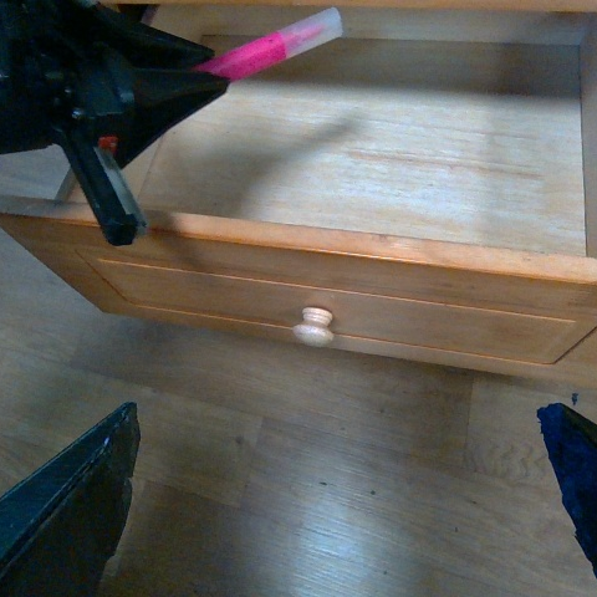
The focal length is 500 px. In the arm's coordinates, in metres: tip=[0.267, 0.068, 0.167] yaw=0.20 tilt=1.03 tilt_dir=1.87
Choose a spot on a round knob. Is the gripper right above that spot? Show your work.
Round knob: at (311, 332)
Where the gripper would land: (362, 542)
Offset right in the image ≈ -0.020 m
Offset up in the image ≈ 0.093 m
Image right, in the arm's axes = (cos(yaw), sin(yaw)) = (cos(0.20), sin(0.20)) = (0.980, 0.199)
Image up, in the arm's axes = (-sin(yaw), cos(yaw)) = (-0.199, 0.980)
Move = offset right * image right + offset up * image up = -0.020 * (0.980, 0.199) + 0.093 * (-0.199, 0.980) = (-0.038, 0.087) m
Target = tip + move = (0.267, 0.068) + (-0.038, 0.087) = (0.229, 0.155) m
Distance to move = sqrt((-0.038)^2 + 0.087^2) = 0.095 m
Lined up (within 0.02 m)? 0.095 >= 0.02, so no
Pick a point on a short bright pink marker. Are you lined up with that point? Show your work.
Short bright pink marker: at (317, 30)
Where the gripper would land: (362, 542)
Offset right in the image ≈ -0.008 m
Offset up in the image ≈ 0.268 m
Image right, in the arm's axes = (cos(yaw), sin(yaw)) = (cos(0.20), sin(0.20)) = (0.980, 0.199)
Image up, in the arm's axes = (-sin(yaw), cos(yaw)) = (-0.199, 0.980)
Move = offset right * image right + offset up * image up = -0.008 * (0.980, 0.199) + 0.268 * (-0.199, 0.980) = (-0.061, 0.261) m
Target = tip + move = (0.267, 0.068) + (-0.061, 0.261) = (0.206, 0.329) m
Distance to move = sqrt((-0.061)^2 + 0.261^2) = 0.268 m
Lined up (within 0.02 m)? 0.268 >= 0.02, so no
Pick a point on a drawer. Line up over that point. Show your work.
Drawer: at (435, 179)
Where the gripper would land: (362, 542)
Offset right in the image ≈ 0.070 m
Offset up in the image ≈ 0.230 m
Image right, in the arm's axes = (cos(yaw), sin(yaw)) = (cos(0.20), sin(0.20)) = (0.980, 0.199)
Image up, in the arm's axes = (-sin(yaw), cos(yaw)) = (-0.199, 0.980)
Move = offset right * image right + offset up * image up = 0.070 * (0.980, 0.199) + 0.230 * (-0.199, 0.980) = (0.023, 0.239) m
Target = tip + move = (0.267, 0.068) + (0.023, 0.239) = (0.290, 0.307) m
Distance to move = sqrt(0.023^2 + 0.239^2) = 0.240 m
Lined up before moving (within 0.02 m)? 0.240 >= 0.02, so no
